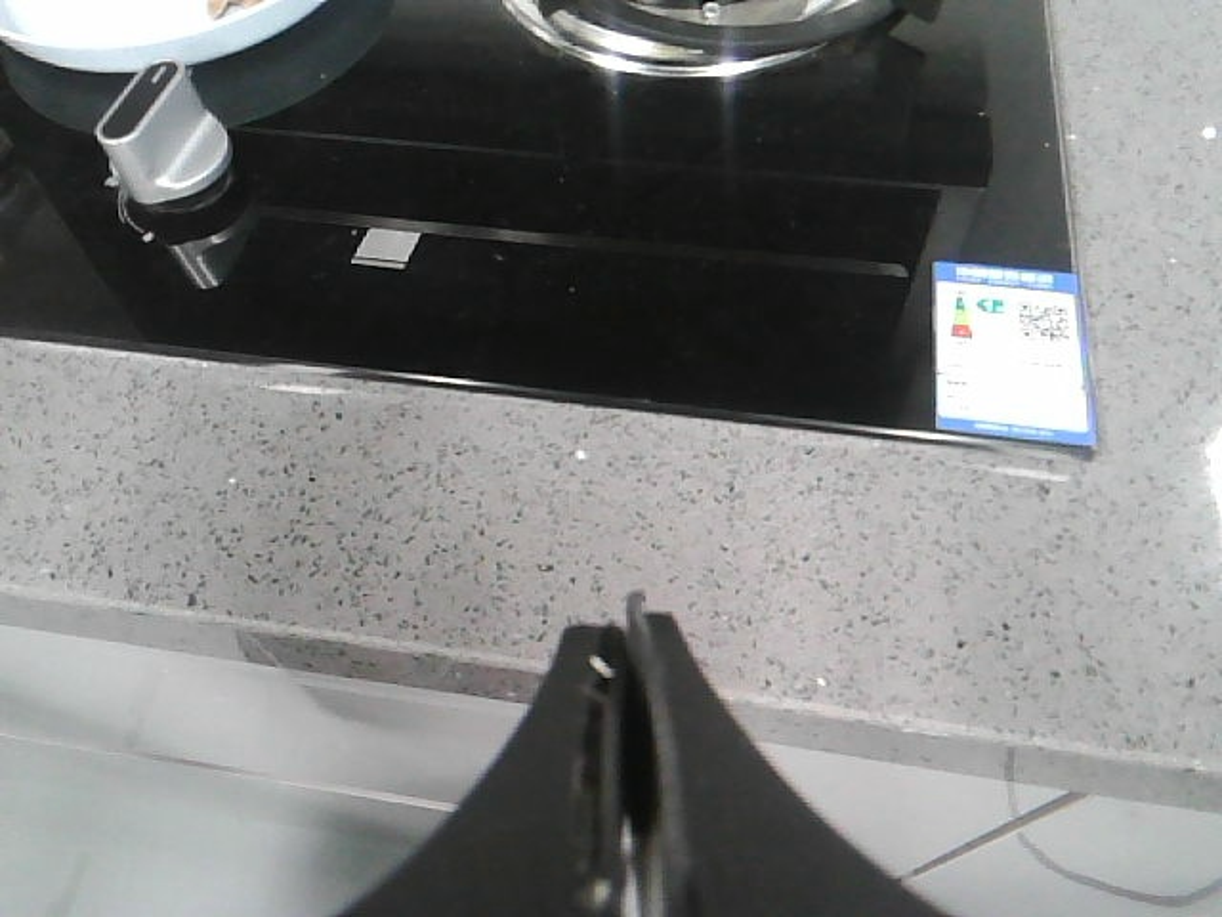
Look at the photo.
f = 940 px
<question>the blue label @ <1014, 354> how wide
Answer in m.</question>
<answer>0.046 m</answer>
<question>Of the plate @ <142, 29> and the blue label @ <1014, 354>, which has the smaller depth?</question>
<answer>the blue label</answer>
